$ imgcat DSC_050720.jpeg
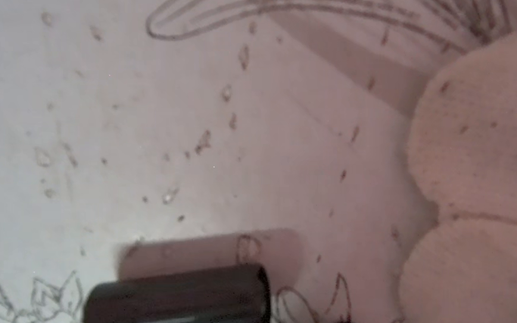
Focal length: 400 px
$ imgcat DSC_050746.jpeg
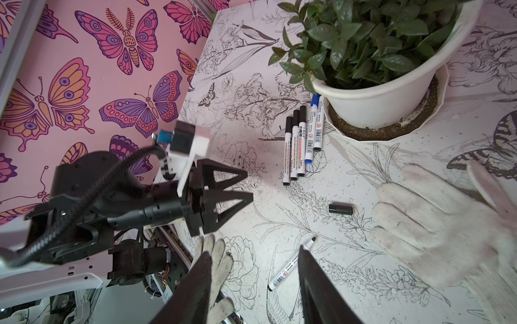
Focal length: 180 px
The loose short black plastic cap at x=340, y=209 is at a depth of 295 millimeters.
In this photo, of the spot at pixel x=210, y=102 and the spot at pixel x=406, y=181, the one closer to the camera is the spot at pixel x=406, y=181.
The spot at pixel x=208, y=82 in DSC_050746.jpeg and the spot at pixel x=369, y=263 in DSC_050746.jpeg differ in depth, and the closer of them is the spot at pixel x=369, y=263 in DSC_050746.jpeg.
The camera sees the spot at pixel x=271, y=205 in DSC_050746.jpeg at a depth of 378 millimeters.
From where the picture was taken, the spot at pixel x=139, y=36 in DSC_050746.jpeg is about 583 millimeters away.
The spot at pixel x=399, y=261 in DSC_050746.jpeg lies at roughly 249 millimeters from the camera.
